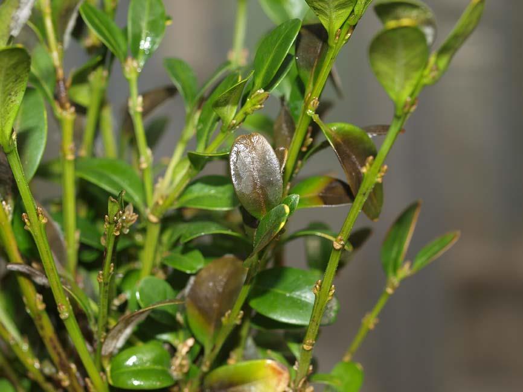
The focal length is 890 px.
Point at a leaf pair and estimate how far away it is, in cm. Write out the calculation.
Position in the image: (403, 243)
Edges: (381, 262), (458, 231)
Size in the image = sqrt((458 - 381)^2 + (262 - 231)^2) = 83 px
Actual size: about 2.1 cm
Depth = focal length * actual size / size in the image = 890 * 2.1 / 83 = 22.5 cm
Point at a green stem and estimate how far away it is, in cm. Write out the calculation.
Position in the image: (336, 253)
Edges: (295, 383), (396, 116)
Size in the image = sqrt((396 - 295)^2 + (383 - 116)^2) = 285 px
Actual size: about 5.9 cm
Depth = focal length * actual size / size in the image = 890 * 5.9 / 285 = 18.4 cm
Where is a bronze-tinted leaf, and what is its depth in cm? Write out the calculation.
Position in the image: (213, 297)
Edges: (196, 338), (231, 256)
Size in the image = sqrt((231 - 196)^2 + (338 - 256)^2) = 89 px
Actual size: about 2.0 cm
Depth = focal length * actual size / size in the image = 890 * 2.0 / 89 = 20.0 cm
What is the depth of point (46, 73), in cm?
21.1
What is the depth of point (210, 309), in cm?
19.6
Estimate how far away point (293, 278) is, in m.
0.201
